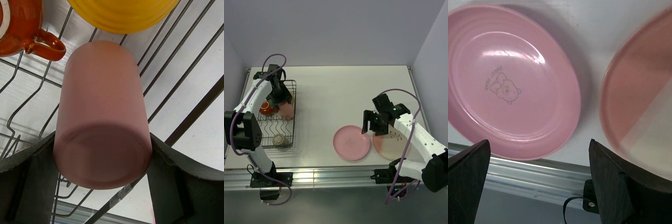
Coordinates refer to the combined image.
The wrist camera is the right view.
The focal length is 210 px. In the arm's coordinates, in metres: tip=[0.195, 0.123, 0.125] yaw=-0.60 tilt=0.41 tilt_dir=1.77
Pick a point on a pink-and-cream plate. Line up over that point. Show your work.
Pink-and-cream plate: pixel (662, 104)
Where the gripper would land: (571, 83)
Gap right in the image ≈ 0.098 m
Gap up in the image ≈ -0.013 m
Image right, in the arm's axes = (cos(yaw), sin(yaw)) = (cos(-0.60), sin(-0.60)) = (0.825, -0.565)
Image up, in the arm's axes = (-sin(yaw), cos(yaw)) = (0.565, 0.825)
Move = gap right · image right + gap up · image up = 0.098 · (0.825, -0.565) + (-0.013) · (0.565, 0.825) = (0.074, -0.066) m
Target = tip + move = (0.195, 0.123) + (0.074, -0.066) = (0.269, 0.057) m
Length of the move = √(0.074² + (-0.066)²) = 0.099 m
Lined up already (within 0.02 m)? 0.099 ≥ 0.02, so no
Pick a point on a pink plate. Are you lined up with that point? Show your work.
Pink plate: pixel (504, 80)
Where the gripper would land: (571, 83)
Gap right in the image ≈ -0.087 m
Gap up in the image ≈ -0.010 m
Image right, in the arm's axes = (cos(yaw), sin(yaw)) = (cos(-0.60), sin(-0.60)) = (0.825, -0.565)
Image up, in the arm's axes = (-sin(yaw), cos(yaw)) = (0.565, 0.825)
Move = gap right · image right + gap up · image up = -0.087 · (0.825, -0.565) + (-0.010) · (0.565, 0.825) = (-0.077, 0.041) m
Target = tip + move = (0.195, 0.123) + (-0.077, 0.041) = (0.118, 0.164) m
Length of the move = √((-0.077)² + 0.041²) = 0.087 m
Lined up (within 0.02 m)? 0.087 ≥ 0.02, so no
